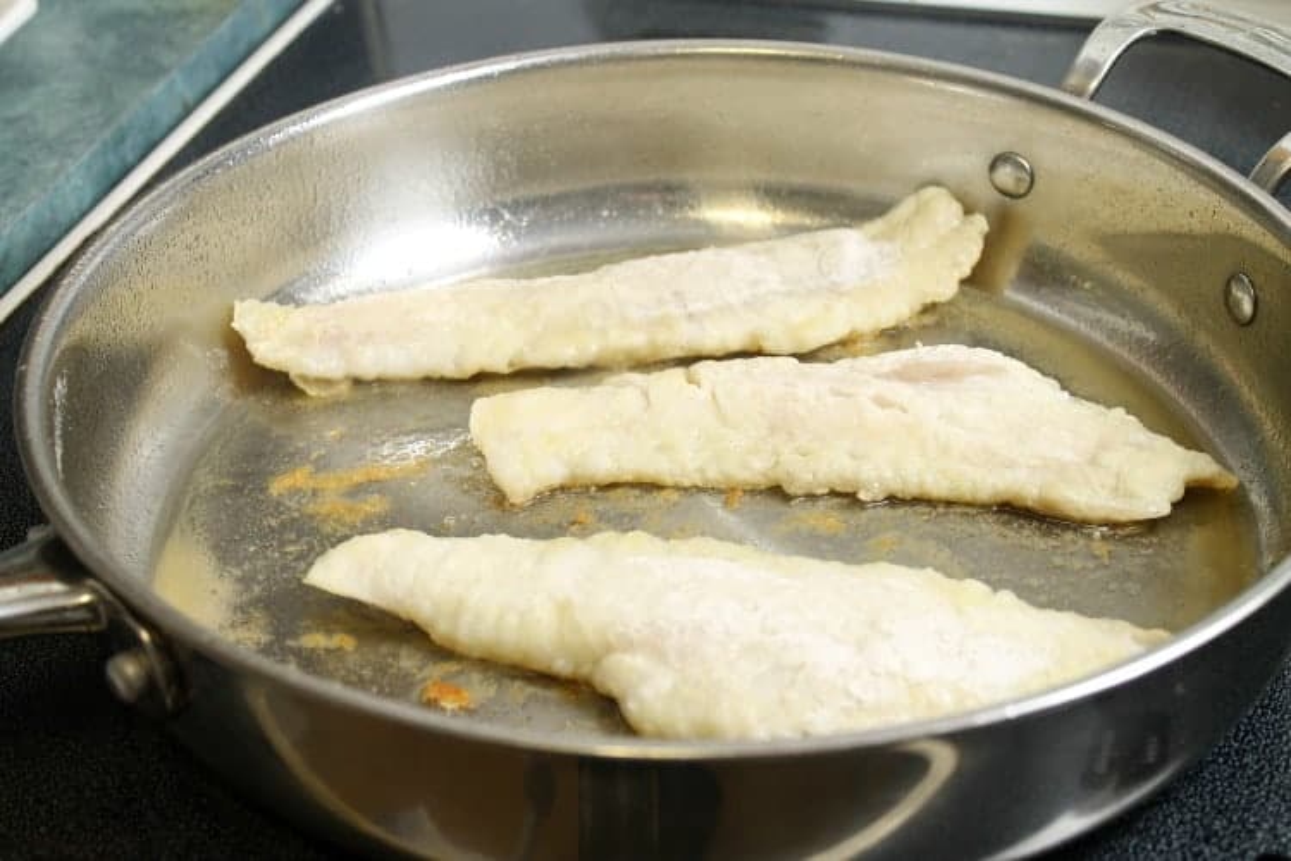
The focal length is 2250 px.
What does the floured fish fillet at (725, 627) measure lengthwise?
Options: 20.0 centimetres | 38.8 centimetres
20.0 centimetres
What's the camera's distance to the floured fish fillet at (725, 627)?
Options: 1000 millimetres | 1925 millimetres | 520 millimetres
520 millimetres
